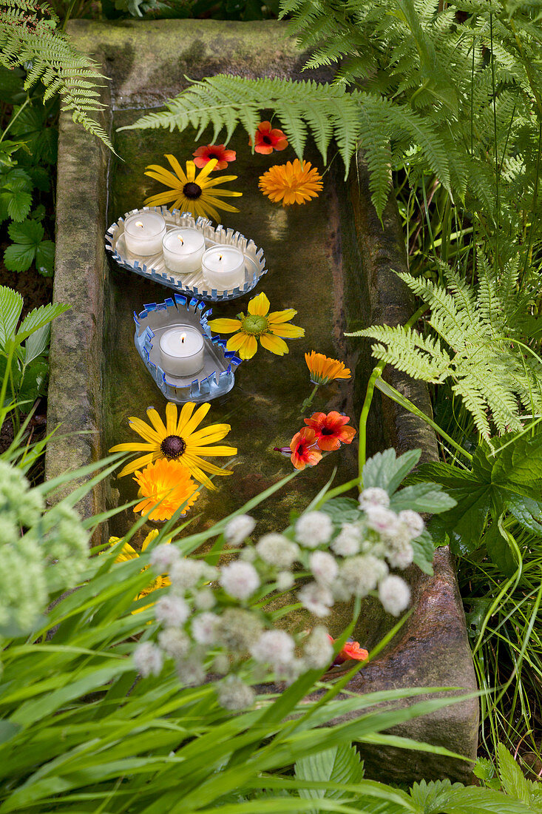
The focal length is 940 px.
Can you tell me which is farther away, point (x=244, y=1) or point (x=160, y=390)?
That's point (x=244, y=1).
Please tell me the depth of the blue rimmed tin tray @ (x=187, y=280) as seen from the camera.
Roughly 83.0 cm.
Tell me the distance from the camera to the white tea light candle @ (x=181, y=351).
It's roughly 76.3 cm from the lens.
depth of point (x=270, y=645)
Looks like 40.9 cm.
